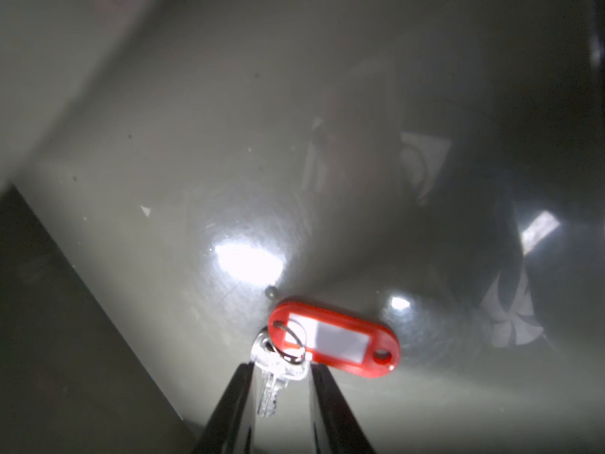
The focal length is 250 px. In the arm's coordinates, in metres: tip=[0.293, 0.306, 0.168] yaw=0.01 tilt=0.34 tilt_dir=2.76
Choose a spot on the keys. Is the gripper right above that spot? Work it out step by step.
Keys: at (330, 345)
Where the gripper would land: (294, 360)
Offset right in the picture ~ 0.014 m
Offset up in the picture ~ 0.009 m
Picture right, in the arm's axes = (cos(yaw), sin(yaw)) = (cos(0.01), sin(0.01)) = (1.000, 0.010)
Picture up, in the arm's axes = (-sin(yaw), cos(yaw)) = (-0.010, 1.000)
Move = offset right * picture right + offset up * picture up = 0.014 * (1.000, 0.010) + 0.009 * (-0.010, 1.000) = (0.014, 0.009) m
Goal = tip + move = (0.293, 0.306) + (0.014, 0.009) = (0.307, 0.315) m
Distance to move = sqrt(0.014**2 + 0.009**2) = 0.017 m
Lined up (within 0.02 m)? 0.017 < 0.02, so yes
